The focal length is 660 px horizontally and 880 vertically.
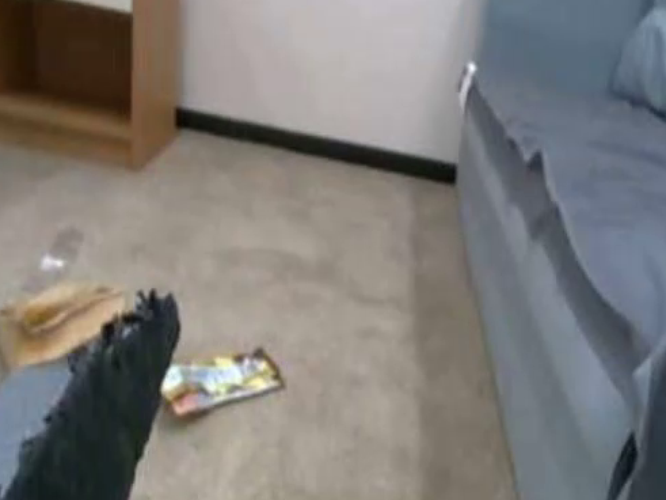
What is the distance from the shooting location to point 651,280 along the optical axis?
0.56 metres

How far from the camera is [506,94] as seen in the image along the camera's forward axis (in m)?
1.38

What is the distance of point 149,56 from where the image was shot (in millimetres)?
1697

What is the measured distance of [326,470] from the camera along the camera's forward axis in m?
0.83

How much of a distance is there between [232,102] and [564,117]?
1055mm

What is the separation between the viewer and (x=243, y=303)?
1174 mm

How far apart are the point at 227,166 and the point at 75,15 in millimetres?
519

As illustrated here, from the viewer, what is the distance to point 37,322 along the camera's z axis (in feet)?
3.04

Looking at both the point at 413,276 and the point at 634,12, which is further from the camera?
the point at 634,12

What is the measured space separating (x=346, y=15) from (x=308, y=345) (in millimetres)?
1017

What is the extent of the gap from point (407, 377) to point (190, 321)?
0.36 meters

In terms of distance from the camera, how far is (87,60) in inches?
74.04

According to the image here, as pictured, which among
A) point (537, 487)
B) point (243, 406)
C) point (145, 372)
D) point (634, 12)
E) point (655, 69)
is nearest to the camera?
point (145, 372)

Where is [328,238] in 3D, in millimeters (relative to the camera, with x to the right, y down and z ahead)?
(-5, -17, 1476)

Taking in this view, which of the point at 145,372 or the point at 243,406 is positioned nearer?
the point at 145,372

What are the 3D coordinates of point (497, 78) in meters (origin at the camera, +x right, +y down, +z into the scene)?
(0.403, -0.313, 1.607)

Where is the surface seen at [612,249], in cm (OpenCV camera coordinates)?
(27.5, -0.1, 62.8)

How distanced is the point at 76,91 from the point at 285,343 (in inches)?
42.07

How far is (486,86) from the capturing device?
1428 millimetres

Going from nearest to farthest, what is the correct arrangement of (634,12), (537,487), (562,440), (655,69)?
(562,440) < (537,487) < (655,69) < (634,12)

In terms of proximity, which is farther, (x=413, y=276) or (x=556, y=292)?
(x=413, y=276)

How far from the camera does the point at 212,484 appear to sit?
2.596 ft

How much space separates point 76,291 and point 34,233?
373mm
